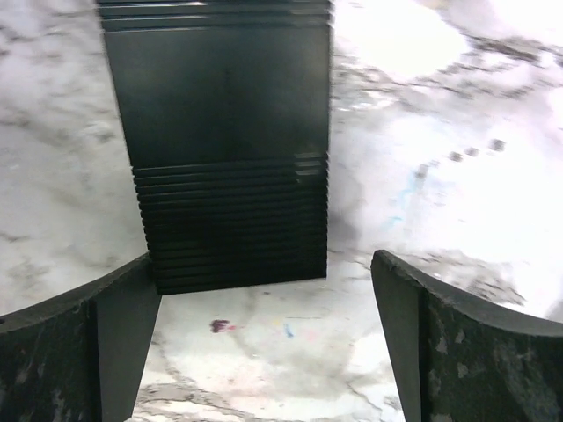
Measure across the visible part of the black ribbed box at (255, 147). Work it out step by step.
True span ≈ 6.4 cm
Endpoints: (127, 147), (327, 147)
Span in pixels = 327 − 127 = 200 px
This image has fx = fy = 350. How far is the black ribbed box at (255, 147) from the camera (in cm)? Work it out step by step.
Distance = focal length × true span ÷ span in pixels = 350 × 6.4 ÷ 200 = 11.2 cm
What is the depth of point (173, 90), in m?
0.101
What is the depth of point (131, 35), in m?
0.094
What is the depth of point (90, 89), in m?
0.122
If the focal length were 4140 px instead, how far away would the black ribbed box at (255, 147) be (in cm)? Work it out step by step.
Distance = focal length × true span ÷ span in pixels = 4140 × 6.4 ÷ 200 = 132.5 cm
